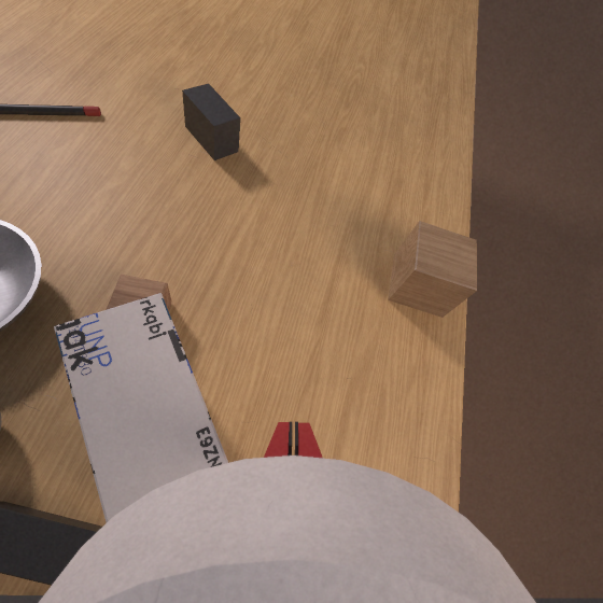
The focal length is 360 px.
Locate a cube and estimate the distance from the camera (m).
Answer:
(434, 270), 0.259 m

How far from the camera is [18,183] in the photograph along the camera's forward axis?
278mm

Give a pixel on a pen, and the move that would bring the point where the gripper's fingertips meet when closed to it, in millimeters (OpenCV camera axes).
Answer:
(50, 110), offset (-210, -217, 150)

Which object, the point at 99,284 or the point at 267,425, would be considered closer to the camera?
the point at 267,425

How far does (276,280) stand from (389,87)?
0.32 m

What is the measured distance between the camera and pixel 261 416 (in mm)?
236

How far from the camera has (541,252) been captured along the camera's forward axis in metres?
1.52

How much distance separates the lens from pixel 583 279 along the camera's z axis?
1493 mm

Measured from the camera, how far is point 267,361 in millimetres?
253

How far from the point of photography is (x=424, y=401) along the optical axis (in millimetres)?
264

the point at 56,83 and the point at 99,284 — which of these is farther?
the point at 56,83

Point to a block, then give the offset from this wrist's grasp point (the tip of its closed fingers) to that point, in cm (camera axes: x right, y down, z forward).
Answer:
(39,542), offset (-11.7, 5.6, 0.8)

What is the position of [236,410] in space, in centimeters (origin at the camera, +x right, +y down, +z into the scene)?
(-4.2, 7.0, 23.4)

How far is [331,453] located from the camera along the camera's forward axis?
234 mm

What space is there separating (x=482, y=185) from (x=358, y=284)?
1629 millimetres

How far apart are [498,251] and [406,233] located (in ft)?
4.38

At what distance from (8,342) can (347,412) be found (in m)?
0.22

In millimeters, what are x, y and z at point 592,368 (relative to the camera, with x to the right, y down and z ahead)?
(1033, 239, 1292)

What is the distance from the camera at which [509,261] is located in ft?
4.77

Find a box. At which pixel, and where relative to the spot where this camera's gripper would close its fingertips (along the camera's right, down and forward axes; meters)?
(136, 401), offset (-0.059, -0.017, -0.021)

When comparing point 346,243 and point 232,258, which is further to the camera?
point 346,243
